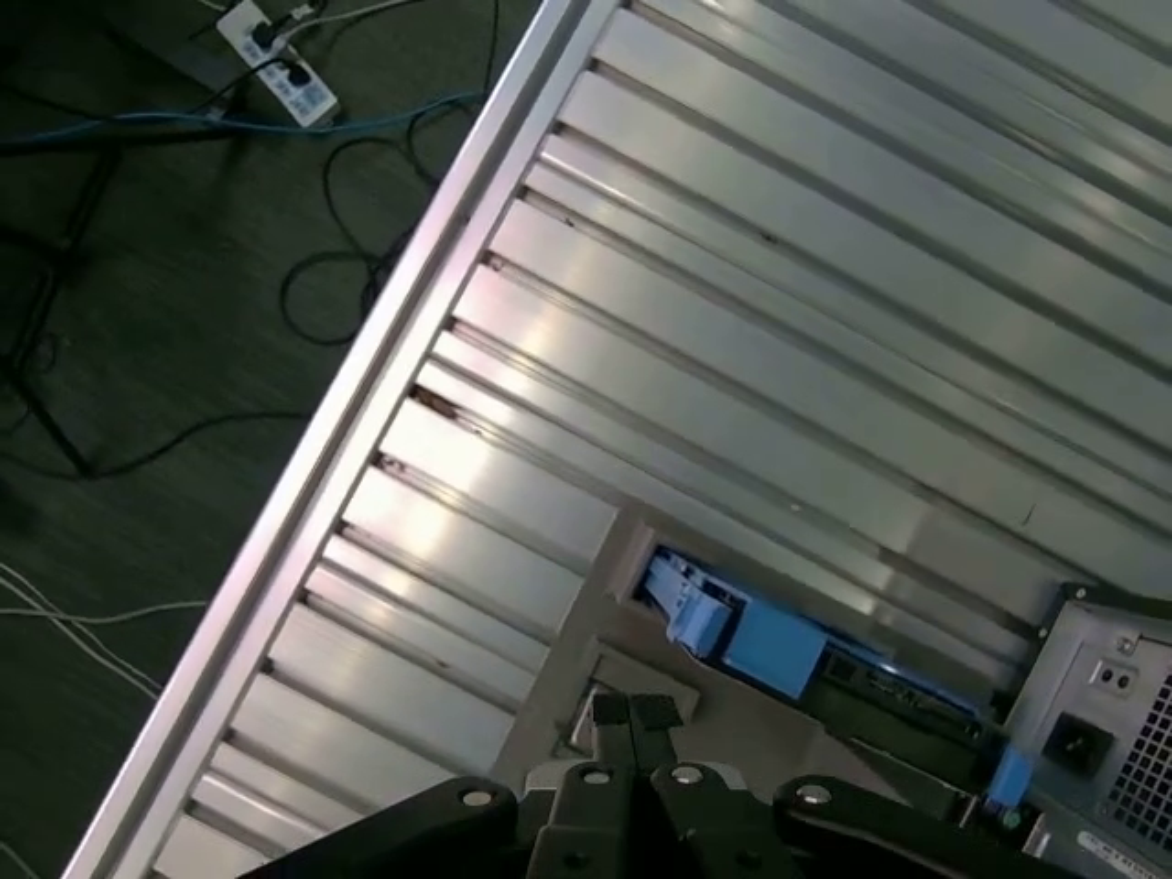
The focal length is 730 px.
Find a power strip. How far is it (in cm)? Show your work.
Pixel: (312, 101)
Edges: (261, 80), (296, 50)
Span in pixels = √((296 - 261)² + (80 - 50)²) = 46 px
Physical span ≈ 7.7 cm
Distance from the camera = focal length × physical span / span in pixels = 730 × 7.7 / 46 = 122.2 cm
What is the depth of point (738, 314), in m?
0.391
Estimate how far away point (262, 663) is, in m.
0.374
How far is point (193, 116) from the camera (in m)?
1.155
